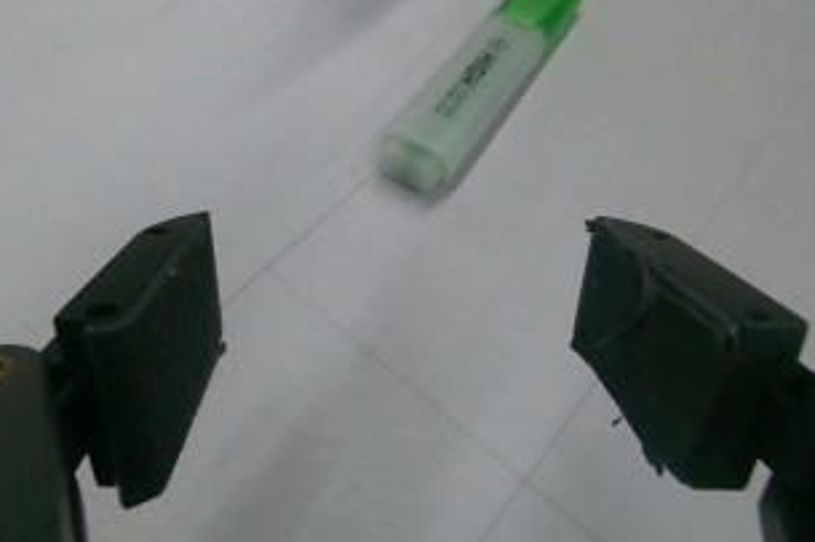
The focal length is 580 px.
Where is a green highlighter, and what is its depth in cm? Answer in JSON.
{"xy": [436, 132], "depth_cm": 17.9}
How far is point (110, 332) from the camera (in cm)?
7.4
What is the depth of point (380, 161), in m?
0.18
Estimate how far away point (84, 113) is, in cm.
19.8
